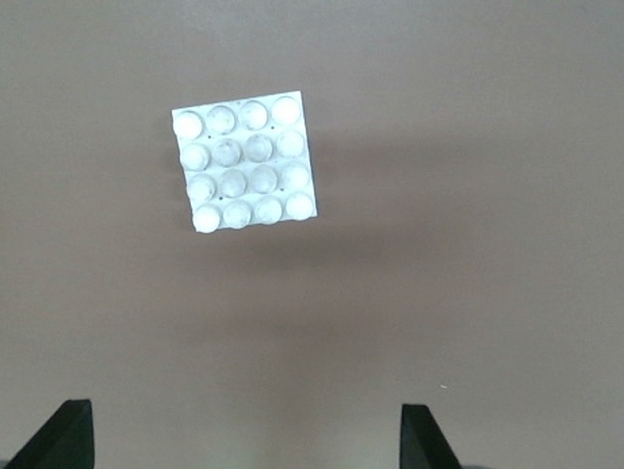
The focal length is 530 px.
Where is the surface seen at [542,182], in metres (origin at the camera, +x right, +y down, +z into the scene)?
(0.230, -0.052, 0.534)

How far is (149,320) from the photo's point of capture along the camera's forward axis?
577 millimetres

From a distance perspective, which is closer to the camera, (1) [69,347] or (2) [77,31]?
(2) [77,31]

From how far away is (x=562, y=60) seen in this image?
497 millimetres

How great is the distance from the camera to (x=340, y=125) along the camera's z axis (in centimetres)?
51.6

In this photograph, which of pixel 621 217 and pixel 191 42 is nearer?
pixel 191 42

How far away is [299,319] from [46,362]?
299mm

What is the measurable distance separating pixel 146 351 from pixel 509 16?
0.508 m

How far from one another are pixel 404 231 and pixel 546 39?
0.732 ft

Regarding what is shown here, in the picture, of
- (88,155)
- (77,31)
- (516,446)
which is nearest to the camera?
(77,31)

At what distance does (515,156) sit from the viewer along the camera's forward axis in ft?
1.724

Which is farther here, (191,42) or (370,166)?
(370,166)

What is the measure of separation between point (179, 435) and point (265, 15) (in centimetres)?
48.2

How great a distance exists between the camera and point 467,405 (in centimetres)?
61.3

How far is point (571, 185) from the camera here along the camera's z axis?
0.535 m

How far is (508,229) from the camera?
1.802 ft

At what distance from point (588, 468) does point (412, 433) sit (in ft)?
2.072

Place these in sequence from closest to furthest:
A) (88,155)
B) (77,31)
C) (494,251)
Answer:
(77,31)
(88,155)
(494,251)

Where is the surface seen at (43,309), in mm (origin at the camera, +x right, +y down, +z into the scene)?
(-300, 84, 572)

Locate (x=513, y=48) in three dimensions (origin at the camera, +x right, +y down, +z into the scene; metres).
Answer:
(0.188, -0.174, 0.493)

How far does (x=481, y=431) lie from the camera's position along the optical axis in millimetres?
624

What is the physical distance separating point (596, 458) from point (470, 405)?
0.170 meters

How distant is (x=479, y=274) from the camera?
564 millimetres
